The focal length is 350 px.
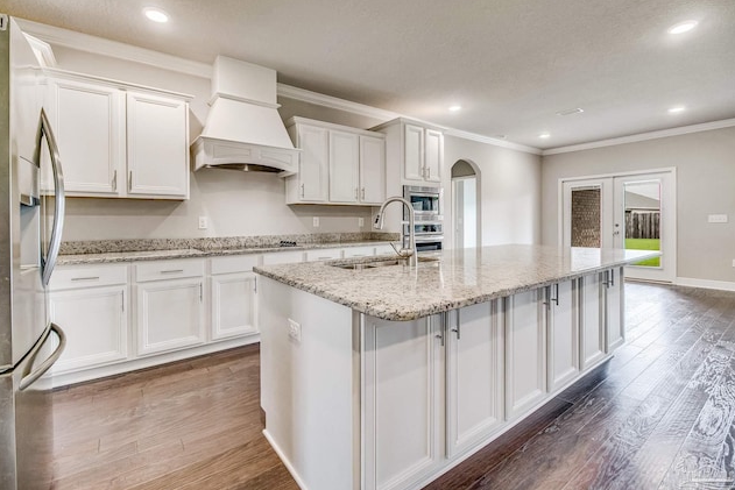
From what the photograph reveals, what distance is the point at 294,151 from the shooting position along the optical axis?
3.60 m

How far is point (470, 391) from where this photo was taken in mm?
1586

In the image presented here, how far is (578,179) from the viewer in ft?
22.9

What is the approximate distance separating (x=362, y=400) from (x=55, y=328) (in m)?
1.27

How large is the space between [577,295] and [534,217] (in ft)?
18.6

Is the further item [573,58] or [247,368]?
[573,58]

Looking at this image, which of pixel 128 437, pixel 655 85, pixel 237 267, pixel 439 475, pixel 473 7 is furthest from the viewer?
pixel 655 85

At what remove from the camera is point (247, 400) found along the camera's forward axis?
2.25 metres

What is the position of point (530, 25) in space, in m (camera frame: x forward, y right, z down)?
(2.77, 1.30, -1.75)

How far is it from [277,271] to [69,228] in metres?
2.34

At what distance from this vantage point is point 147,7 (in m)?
2.51

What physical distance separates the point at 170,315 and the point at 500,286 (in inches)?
102

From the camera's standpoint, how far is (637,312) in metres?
4.14

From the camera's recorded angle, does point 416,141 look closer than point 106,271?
No

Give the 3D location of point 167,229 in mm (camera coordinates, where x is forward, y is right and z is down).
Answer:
(3327, -1901, -145)

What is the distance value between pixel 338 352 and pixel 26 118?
1.24m

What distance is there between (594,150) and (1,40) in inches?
314

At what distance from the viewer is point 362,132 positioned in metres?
4.30

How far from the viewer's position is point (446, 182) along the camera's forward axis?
5.82m

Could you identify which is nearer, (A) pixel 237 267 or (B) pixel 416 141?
(A) pixel 237 267

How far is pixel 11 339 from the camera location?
95 cm

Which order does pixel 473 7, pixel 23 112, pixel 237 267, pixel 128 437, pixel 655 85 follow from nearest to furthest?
pixel 23 112
pixel 128 437
pixel 473 7
pixel 237 267
pixel 655 85

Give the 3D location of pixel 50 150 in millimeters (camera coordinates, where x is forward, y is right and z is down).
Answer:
(1254, -1132, -337)
